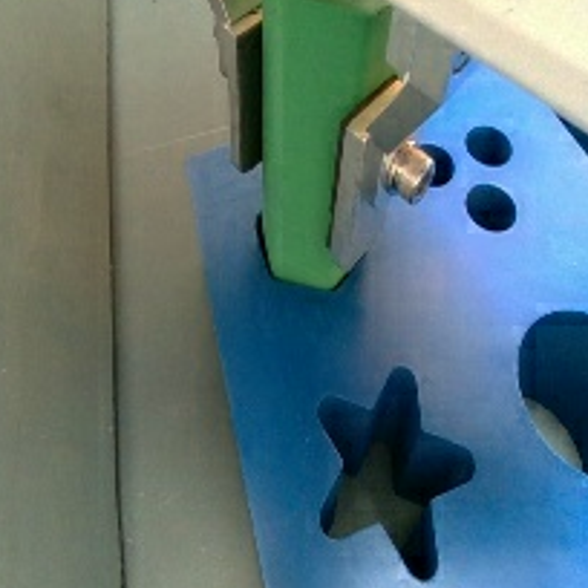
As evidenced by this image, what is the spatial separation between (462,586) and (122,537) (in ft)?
0.41

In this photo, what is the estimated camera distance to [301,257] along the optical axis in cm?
15.1

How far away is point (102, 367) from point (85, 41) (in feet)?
0.59

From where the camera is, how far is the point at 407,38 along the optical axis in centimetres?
9.1

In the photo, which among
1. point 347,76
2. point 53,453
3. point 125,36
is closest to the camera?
point 347,76

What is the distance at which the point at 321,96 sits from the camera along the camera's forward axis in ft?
0.38

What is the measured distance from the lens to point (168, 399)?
0.20 metres

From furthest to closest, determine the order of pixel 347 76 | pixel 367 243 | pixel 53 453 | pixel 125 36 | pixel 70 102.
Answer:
1. pixel 125 36
2. pixel 70 102
3. pixel 53 453
4. pixel 367 243
5. pixel 347 76

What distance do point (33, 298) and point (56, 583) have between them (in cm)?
8.3

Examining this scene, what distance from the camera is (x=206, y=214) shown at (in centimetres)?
17.3

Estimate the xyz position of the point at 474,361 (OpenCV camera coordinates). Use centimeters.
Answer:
(5.7, 1.6, 14.5)

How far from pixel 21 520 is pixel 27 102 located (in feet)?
0.52

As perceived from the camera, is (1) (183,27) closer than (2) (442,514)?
No

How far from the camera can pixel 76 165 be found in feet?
0.75

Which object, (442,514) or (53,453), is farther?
(53,453)

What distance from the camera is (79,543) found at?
0.505ft

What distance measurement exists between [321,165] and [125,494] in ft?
0.42

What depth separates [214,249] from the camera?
167mm

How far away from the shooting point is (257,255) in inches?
6.52

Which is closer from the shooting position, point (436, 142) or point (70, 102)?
point (436, 142)

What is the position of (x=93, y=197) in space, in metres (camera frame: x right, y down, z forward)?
(-0.104, -0.038, 0.229)

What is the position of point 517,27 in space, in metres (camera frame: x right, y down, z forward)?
(0.028, -0.025, 0.058)

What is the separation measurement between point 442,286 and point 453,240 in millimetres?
17
